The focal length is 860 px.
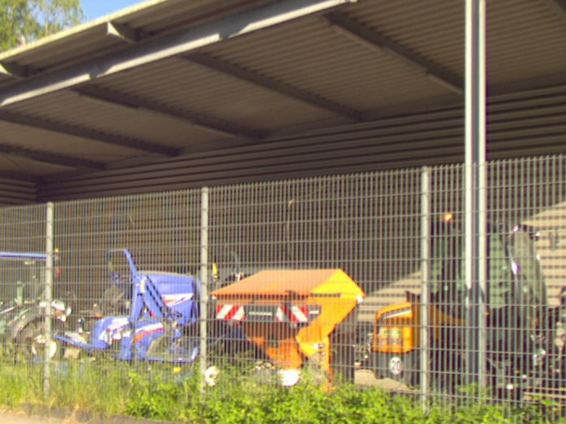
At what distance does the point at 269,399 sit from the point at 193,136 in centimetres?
1226

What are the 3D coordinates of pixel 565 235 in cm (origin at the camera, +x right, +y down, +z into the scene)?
(229, 21, 774)

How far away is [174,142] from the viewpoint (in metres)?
20.9

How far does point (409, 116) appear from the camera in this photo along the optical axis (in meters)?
18.4

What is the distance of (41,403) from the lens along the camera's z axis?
32.6 ft

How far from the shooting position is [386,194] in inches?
725

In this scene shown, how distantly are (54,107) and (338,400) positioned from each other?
10.5 m

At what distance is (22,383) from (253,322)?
10.0 feet

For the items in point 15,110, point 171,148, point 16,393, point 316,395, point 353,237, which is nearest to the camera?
point 316,395

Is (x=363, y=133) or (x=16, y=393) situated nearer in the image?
(x=16, y=393)

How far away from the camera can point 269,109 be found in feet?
60.7

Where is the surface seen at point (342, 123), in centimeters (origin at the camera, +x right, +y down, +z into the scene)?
(118, -181, 1910)

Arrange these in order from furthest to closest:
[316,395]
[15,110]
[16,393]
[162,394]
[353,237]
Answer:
[353,237], [15,110], [16,393], [162,394], [316,395]

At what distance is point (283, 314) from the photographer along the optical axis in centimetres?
1081

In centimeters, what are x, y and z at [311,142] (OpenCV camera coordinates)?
(56, -148, 1947)

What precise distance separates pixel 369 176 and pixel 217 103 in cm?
355

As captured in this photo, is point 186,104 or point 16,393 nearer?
point 16,393

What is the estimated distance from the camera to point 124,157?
2220 centimetres

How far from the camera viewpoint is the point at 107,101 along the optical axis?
624 inches

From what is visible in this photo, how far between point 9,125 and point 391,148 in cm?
805

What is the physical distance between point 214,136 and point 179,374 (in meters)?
11.8

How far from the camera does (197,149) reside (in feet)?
69.4

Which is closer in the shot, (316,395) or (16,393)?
(316,395)
